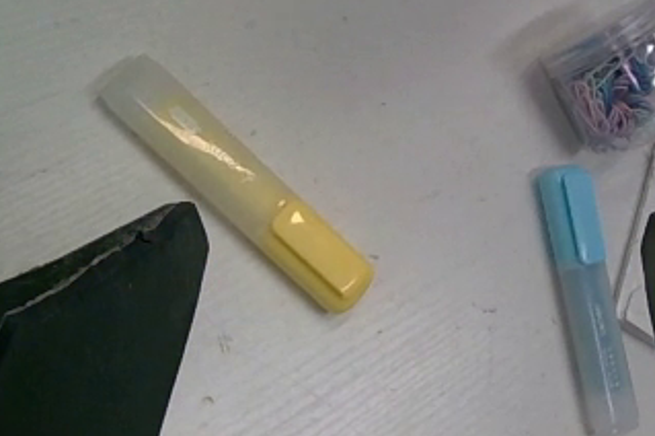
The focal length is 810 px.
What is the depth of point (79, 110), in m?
0.279
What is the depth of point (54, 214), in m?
0.266
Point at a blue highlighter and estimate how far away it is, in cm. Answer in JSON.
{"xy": [567, 190], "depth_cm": 35.5}
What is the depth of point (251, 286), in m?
0.292
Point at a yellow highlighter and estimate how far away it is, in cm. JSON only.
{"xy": [142, 95], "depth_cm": 28.1}
